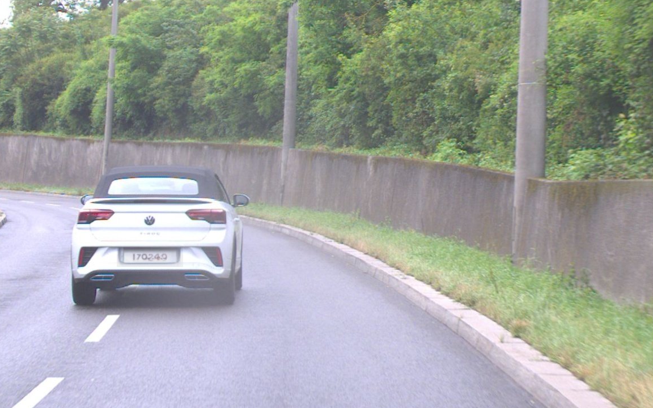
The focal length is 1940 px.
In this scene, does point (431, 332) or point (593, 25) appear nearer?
point (431, 332)

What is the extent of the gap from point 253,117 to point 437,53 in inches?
1353

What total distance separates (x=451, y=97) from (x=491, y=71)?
4.41 meters

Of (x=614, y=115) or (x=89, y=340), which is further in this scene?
(x=614, y=115)

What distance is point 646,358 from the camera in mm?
12690

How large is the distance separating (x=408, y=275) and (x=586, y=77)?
3.55 meters

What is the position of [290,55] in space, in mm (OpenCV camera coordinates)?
(-1232, -5011, 65947)

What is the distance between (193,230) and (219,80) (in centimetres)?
5854

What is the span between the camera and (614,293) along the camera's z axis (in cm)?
1809

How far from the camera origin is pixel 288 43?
66.4 m

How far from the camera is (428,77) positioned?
138ft

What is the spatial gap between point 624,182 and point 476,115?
778 inches

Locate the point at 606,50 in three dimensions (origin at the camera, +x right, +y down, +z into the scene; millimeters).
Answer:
(3542, -1929, 24522)

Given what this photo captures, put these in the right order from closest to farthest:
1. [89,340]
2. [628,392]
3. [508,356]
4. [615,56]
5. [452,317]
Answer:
[628,392], [508,356], [89,340], [452,317], [615,56]

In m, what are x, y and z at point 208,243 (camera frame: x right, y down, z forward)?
(-1.21, 0.41, 19.98)

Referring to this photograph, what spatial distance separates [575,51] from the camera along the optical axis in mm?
24480

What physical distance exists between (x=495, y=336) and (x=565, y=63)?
8.89 metres

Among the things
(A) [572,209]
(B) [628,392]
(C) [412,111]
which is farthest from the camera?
(C) [412,111]

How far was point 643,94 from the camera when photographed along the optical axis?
24.1 metres

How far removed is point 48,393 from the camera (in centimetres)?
1282

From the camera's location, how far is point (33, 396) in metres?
12.7

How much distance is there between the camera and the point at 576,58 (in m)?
24.4
